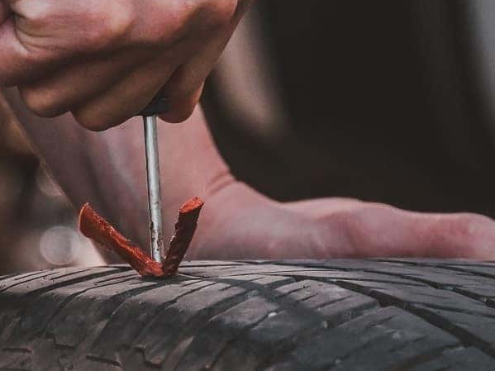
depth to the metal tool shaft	87cm.
